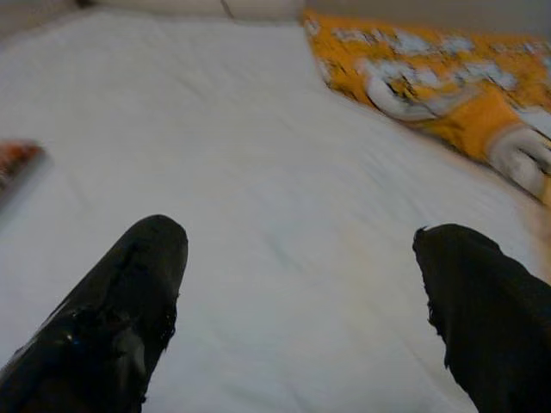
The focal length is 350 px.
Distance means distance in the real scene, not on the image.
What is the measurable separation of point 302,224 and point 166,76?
48.8 centimetres

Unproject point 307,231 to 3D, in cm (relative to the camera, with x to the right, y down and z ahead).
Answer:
(3.6, 3.0, 39.0)

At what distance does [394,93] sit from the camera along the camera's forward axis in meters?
0.606

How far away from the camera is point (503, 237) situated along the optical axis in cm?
40.3

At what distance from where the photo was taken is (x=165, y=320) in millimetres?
79

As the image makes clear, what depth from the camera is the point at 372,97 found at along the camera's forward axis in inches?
24.85

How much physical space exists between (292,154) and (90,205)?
0.887ft

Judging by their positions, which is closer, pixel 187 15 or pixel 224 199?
pixel 224 199

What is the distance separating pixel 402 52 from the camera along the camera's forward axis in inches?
36.29

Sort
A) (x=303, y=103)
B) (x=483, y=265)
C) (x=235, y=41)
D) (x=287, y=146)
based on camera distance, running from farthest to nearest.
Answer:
(x=235, y=41) → (x=303, y=103) → (x=287, y=146) → (x=483, y=265)

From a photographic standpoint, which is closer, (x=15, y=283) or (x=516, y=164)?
(x=15, y=283)

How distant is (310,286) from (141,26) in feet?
3.050

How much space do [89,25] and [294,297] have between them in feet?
3.218

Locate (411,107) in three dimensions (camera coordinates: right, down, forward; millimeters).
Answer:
(227, -162, 580)

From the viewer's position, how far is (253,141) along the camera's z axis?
52.9 cm

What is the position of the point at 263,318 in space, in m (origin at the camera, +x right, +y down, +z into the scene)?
(-0.010, 0.101, 0.308)

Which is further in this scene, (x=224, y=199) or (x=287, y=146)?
(x=287, y=146)

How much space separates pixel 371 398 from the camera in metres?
0.278

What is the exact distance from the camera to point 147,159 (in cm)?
47.1

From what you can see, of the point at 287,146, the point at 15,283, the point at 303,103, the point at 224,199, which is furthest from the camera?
the point at 303,103

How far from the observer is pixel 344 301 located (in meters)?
0.327

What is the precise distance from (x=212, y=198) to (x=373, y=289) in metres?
0.209

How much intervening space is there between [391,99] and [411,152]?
0.124 m
